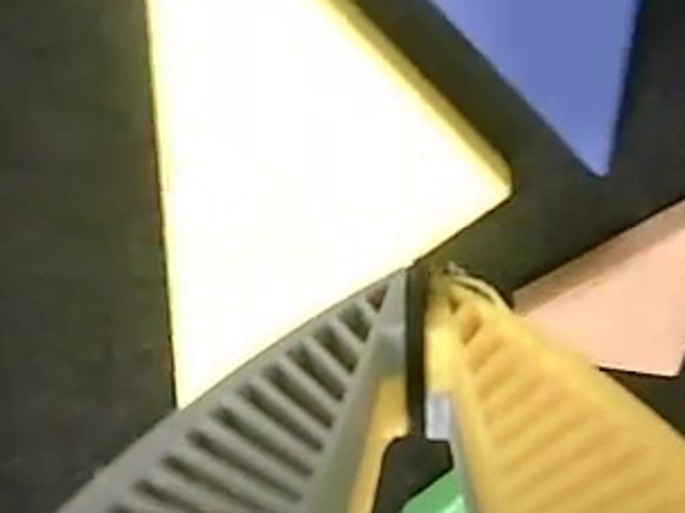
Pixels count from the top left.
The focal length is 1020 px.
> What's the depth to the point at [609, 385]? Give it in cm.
approx. 10.8 cm
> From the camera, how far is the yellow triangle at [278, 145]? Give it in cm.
approx. 14.0 cm
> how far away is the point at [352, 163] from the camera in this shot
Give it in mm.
approx. 140 mm
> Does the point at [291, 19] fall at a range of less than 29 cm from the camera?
yes
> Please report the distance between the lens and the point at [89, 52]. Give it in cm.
approx. 14.2 cm
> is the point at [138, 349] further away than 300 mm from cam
no
